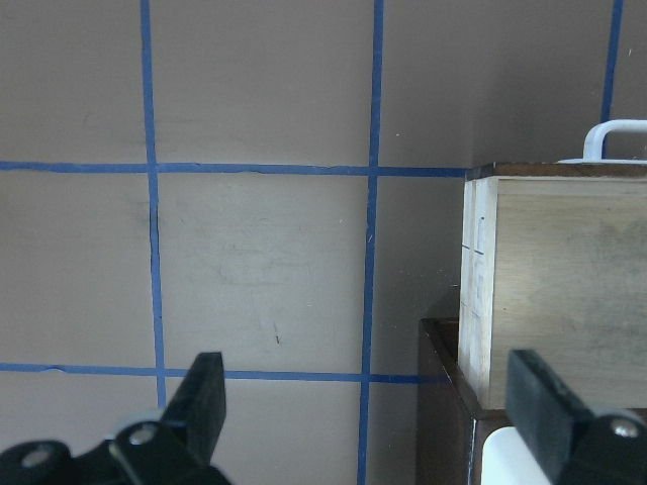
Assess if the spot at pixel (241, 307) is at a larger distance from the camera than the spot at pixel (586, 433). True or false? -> True.
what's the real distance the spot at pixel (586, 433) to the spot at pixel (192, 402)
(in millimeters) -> 88 millimeters.
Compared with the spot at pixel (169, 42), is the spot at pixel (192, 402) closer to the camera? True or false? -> True.
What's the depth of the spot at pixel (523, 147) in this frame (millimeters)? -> 498 millimeters.
